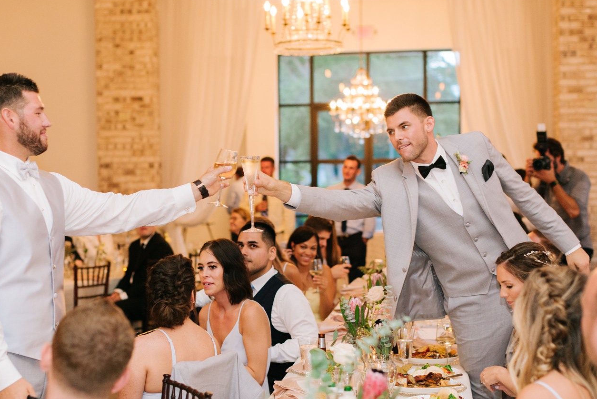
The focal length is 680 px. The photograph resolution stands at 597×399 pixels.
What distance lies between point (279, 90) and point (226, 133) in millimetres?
4290

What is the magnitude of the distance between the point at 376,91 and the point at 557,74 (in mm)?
2981

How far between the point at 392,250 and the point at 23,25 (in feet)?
21.3

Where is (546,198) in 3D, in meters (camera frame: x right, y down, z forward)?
(2.16, -0.01, 5.95)

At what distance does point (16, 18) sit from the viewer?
7962 mm

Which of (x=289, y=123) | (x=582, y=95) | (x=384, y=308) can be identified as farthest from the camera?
(x=289, y=123)

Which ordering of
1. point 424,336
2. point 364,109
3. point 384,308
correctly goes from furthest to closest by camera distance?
point 364,109 > point 424,336 > point 384,308

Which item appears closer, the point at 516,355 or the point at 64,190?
the point at 516,355

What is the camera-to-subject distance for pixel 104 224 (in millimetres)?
2814

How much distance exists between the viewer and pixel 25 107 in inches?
94.4

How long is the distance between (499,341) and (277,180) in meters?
1.29

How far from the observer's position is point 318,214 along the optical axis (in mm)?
3140

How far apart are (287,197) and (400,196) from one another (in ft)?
1.81

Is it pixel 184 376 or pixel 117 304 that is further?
pixel 117 304

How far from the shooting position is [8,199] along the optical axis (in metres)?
2.30

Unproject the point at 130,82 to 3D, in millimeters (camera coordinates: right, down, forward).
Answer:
(-2014, -1404, 8060)

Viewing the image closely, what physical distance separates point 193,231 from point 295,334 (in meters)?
6.70

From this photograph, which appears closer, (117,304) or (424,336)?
(424,336)

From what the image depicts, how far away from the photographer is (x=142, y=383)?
252cm

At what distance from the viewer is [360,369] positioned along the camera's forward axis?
240 cm

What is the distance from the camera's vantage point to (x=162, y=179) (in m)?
8.40

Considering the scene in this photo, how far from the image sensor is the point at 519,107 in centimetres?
786

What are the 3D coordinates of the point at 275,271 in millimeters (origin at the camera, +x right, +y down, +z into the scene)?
(-130, 405, 3791)
